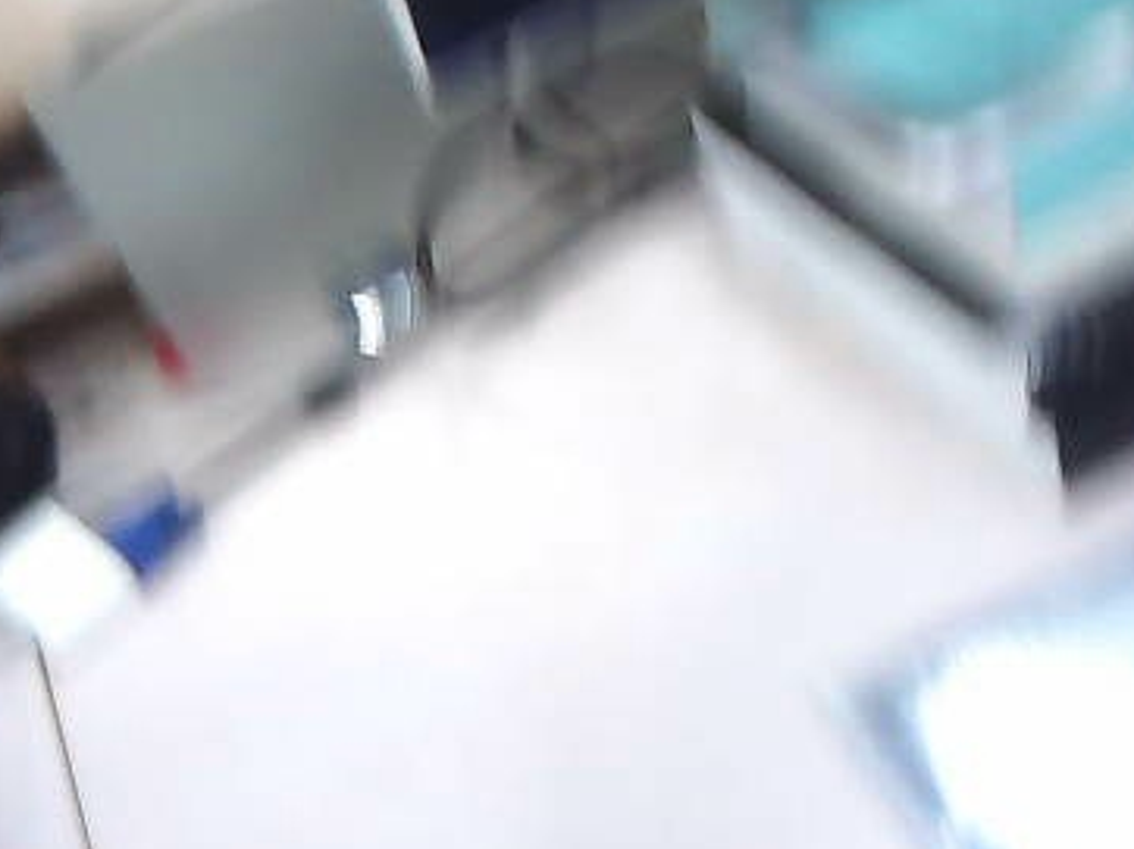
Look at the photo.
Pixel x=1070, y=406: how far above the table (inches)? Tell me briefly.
Measured up from the table, pixel x=1070, y=406 is at 1.2 in.
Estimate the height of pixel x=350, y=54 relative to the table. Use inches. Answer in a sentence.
Relative to the table, the height of pixel x=350, y=54 is 4.6 in.
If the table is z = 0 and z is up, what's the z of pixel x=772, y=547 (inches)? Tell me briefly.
Pixel x=772, y=547 is 0.0 in above the table.
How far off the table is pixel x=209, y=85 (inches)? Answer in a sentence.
Relative to the table, the height of pixel x=209, y=85 is 5.1 in.
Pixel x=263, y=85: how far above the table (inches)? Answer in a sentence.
Relative to the table, the height of pixel x=263, y=85 is 4.7 in.
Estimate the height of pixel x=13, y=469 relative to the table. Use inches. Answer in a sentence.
Relative to the table, the height of pixel x=13, y=469 is 1.0 in.
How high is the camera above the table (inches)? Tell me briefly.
The lens's height over the table is 13.9 in.
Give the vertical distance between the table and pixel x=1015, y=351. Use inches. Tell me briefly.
Pixel x=1015, y=351 is 1.8 in above the table.
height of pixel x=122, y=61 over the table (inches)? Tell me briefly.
Measured up from the table, pixel x=122, y=61 is at 5.9 in.
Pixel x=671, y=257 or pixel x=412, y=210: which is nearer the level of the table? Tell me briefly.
The one that's lower is pixel x=671, y=257.
